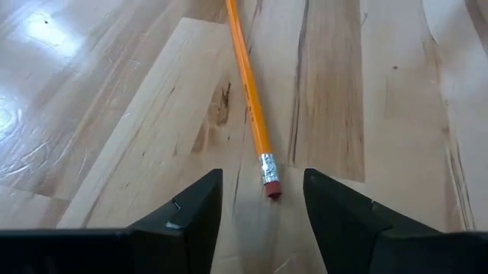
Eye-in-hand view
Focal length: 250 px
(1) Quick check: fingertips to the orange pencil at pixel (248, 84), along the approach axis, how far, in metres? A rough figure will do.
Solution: 0.05 metres.
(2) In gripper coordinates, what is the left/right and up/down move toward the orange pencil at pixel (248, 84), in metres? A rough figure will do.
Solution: Left by 0.01 metres, then up by 0.04 metres.
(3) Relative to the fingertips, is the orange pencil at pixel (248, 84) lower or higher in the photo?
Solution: Higher.
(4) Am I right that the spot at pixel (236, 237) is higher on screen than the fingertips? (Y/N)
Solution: N.
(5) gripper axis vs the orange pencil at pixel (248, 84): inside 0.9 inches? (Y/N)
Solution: N.
